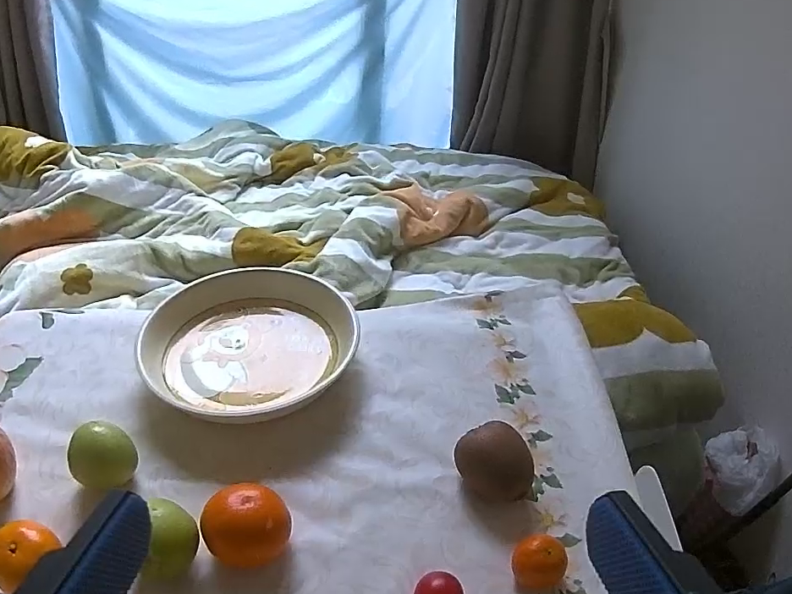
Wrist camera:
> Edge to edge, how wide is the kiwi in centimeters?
approximately 5.1 cm
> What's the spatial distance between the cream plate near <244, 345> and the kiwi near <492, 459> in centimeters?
approximately 25.0 cm
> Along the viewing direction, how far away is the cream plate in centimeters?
approximately 47.4 cm
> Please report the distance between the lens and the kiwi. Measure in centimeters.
approximately 35.0 cm
